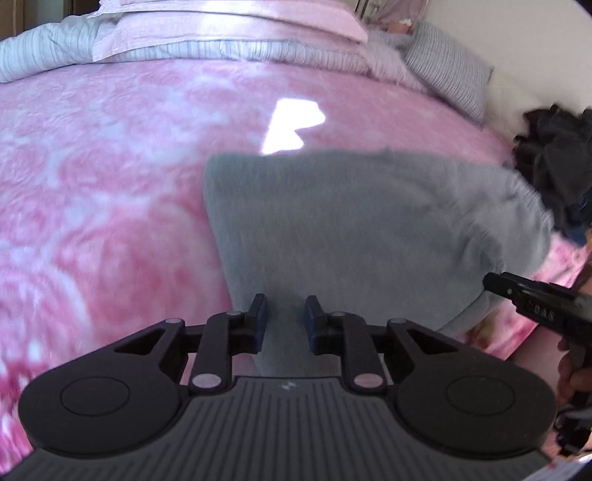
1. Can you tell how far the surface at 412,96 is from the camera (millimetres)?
795 mm, roughly.
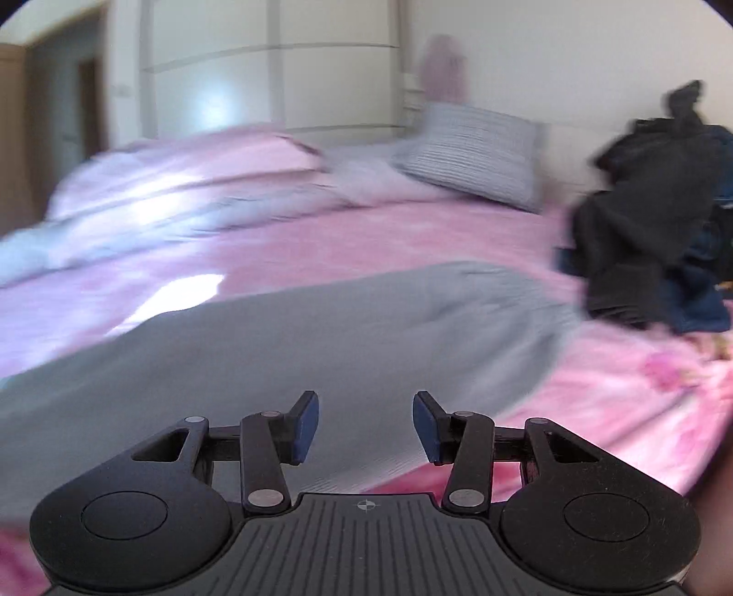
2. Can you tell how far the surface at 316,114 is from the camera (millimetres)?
1964 mm, roughly.
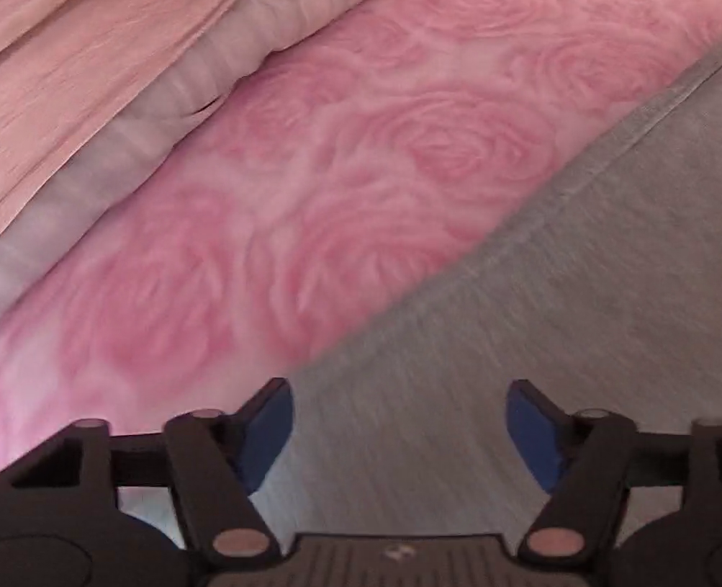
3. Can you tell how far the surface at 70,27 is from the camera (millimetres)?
259 mm, roughly.
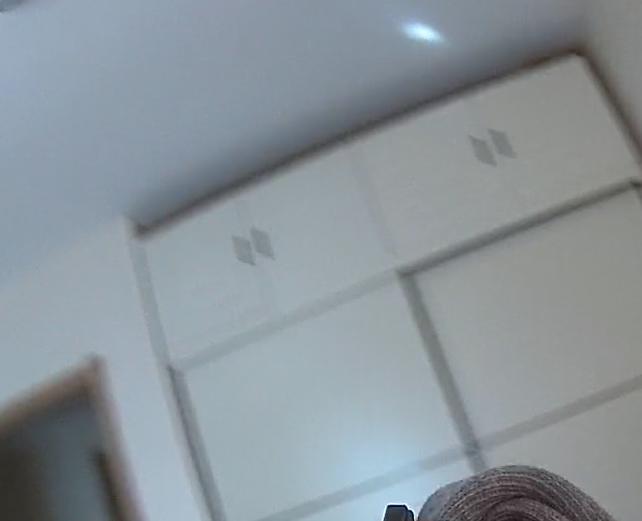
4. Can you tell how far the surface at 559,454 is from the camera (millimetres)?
2007 mm, roughly.
